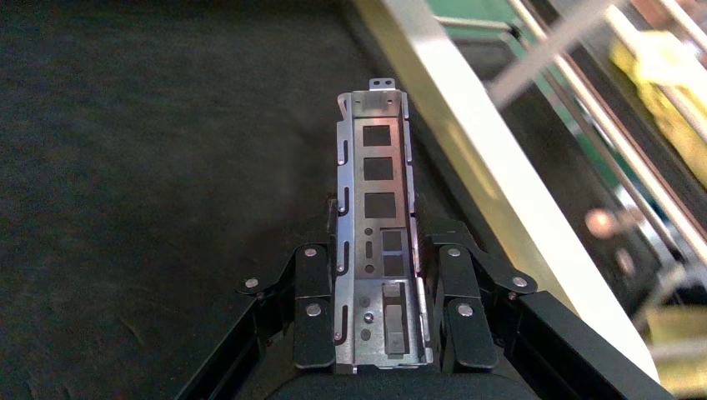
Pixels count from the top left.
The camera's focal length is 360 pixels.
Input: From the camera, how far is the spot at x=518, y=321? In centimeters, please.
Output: About 10 centimeters.
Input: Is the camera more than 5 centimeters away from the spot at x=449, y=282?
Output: yes
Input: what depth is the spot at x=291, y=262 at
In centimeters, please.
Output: The spot at x=291, y=262 sits about 12 centimeters away.
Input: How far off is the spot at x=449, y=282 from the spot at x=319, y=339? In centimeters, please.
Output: About 4 centimeters, straight-line.
